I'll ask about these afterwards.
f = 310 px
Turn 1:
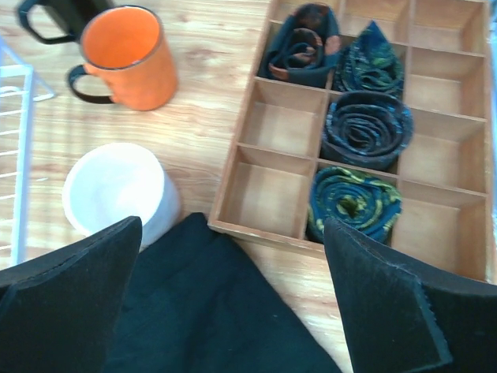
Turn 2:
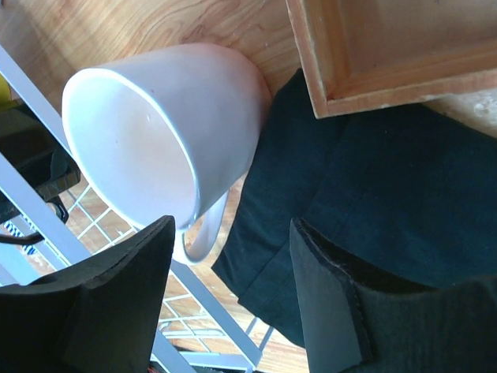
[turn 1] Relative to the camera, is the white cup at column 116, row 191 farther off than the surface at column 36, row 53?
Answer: no
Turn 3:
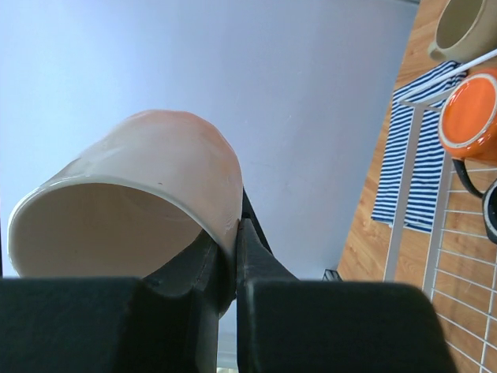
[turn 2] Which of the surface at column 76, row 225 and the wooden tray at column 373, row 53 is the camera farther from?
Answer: It would be the surface at column 76, row 225.
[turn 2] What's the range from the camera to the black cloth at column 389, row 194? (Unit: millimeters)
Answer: 146mm.
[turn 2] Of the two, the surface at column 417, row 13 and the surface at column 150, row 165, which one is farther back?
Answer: The surface at column 150, row 165 sits farther back.
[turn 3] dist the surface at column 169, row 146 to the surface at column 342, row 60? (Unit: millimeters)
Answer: Approximately 730mm.
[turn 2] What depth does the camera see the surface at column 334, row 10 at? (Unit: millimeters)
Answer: Approximately 140mm.
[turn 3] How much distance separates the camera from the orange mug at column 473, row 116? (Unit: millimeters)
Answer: That's 276mm.
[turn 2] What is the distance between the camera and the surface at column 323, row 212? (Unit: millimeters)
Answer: 167mm from the camera.
